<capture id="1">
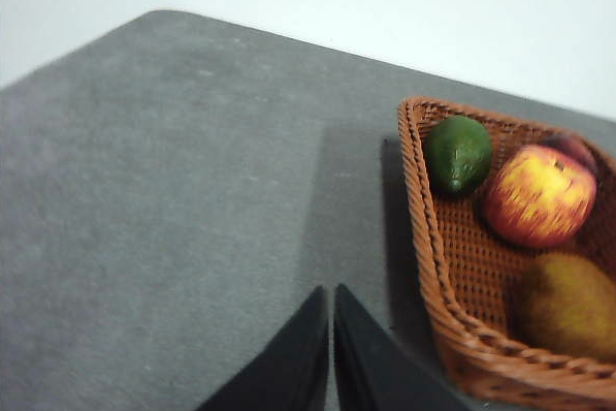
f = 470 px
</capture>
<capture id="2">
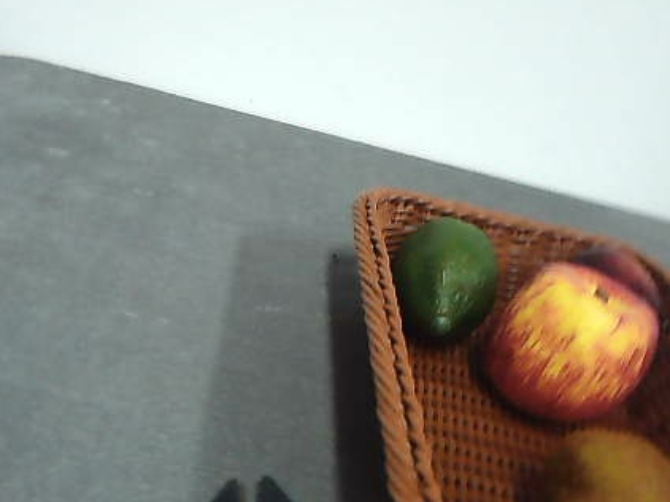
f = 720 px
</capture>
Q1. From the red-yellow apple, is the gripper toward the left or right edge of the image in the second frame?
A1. Left

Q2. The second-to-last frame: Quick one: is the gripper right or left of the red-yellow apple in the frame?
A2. Left

